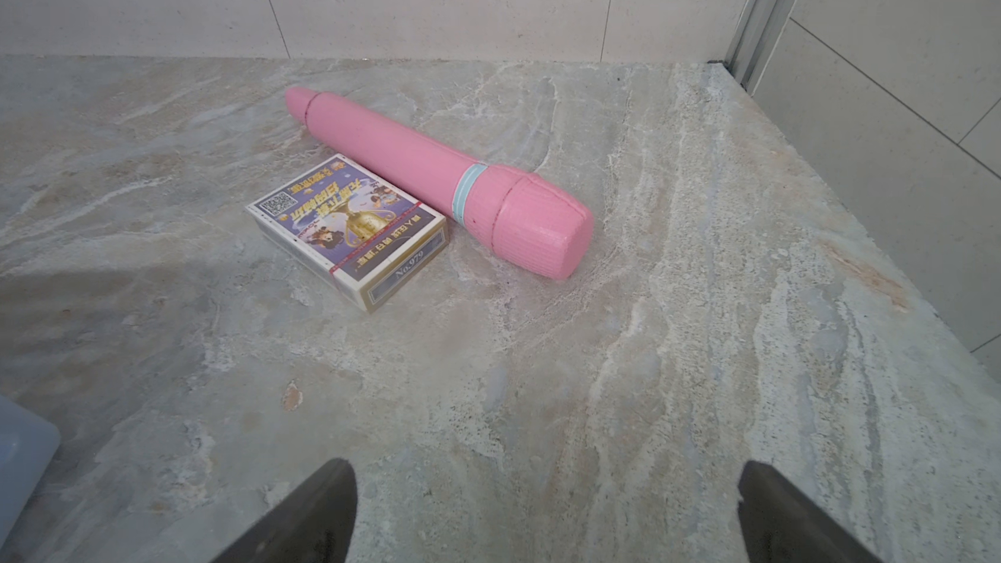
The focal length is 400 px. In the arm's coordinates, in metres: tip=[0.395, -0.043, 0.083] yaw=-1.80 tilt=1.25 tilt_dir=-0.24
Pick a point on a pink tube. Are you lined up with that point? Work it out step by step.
Pink tube: at (437, 176)
Going straight down, the gripper lands at: (537, 546)
Offset right in the picture ≈ -0.061 m
Offset up in the picture ≈ 0.150 m
Picture right, in the arm's axes = (cos(yaw), sin(yaw)) = (cos(-1.80), sin(-1.80)) = (-0.227, -0.974)
Picture up, in the arm's axes = (-sin(yaw), cos(yaw)) = (0.974, -0.227)
Move = offset right × picture right + offset up × picture up = -0.061 × (-0.227, -0.974) + 0.150 × (0.974, -0.227) = (0.160, 0.025) m
New position = tip + move = (0.395, -0.043) + (0.160, 0.025) = (0.555, -0.018) m
Distance to move = √(0.160² + 0.025²) = 0.162 m
Lined up (within 0.02 m)? 0.162 ≥ 0.02, so no
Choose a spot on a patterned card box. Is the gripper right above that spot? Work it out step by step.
Patterned card box: at (351, 227)
Going straight down, the gripper lands at: (537, 546)
Offset right in the picture ≈ -0.102 m
Offset up in the picture ≈ 0.123 m
Picture right, in the arm's axes = (cos(yaw), sin(yaw)) = (cos(-1.80), sin(-1.80)) = (-0.227, -0.974)
Picture up, in the arm's axes = (-sin(yaw), cos(yaw)) = (0.974, -0.227)
Move = offset right × picture right + offset up × picture up = -0.102 × (-0.227, -0.974) + 0.123 × (0.974, -0.227) = (0.143, 0.071) m
New position = tip + move = (0.395, -0.043) + (0.143, 0.071) = (0.538, 0.028) m
Distance to move = √(0.143² + 0.071²) = 0.160 m
Lined up (within 0.02 m)? 0.160 ≥ 0.02, so no
